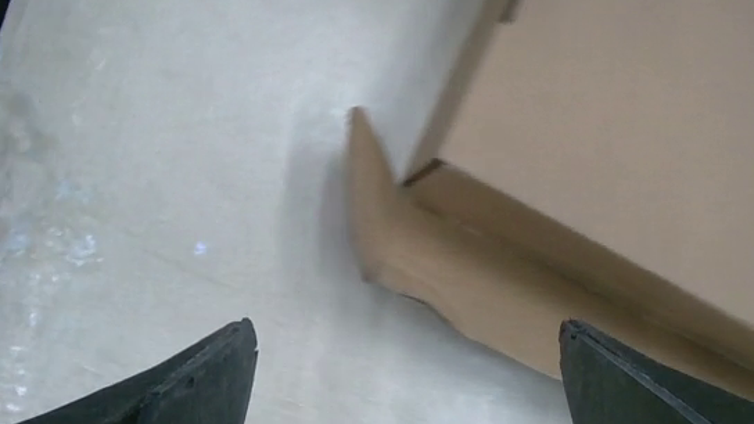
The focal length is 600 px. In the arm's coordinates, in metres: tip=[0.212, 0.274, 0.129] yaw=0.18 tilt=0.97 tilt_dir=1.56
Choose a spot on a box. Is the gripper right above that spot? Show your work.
Box: at (704, 139)
Spot straight below the gripper: (338, 304)
Error right in the image ≈ 0.138 m
Error up in the image ≈ 0.066 m
Image right, in the arm's axes = (cos(yaw), sin(yaw)) = (cos(0.18), sin(0.18)) = (0.984, 0.179)
Image up, in the arm's axes = (-sin(yaw), cos(yaw)) = (-0.179, 0.984)
Move = error right × image right + error up × image up = 0.138 × (0.984, 0.179) + 0.066 × (-0.179, 0.984) = (0.124, 0.090) m
Goal = tip + move = (0.212, 0.274) + (0.124, 0.090) = (0.336, 0.364) m
Length of the move = √(0.124² + 0.090²) = 0.153 m
Lined up (within 0.02 m)? 0.153 ≥ 0.02, so no
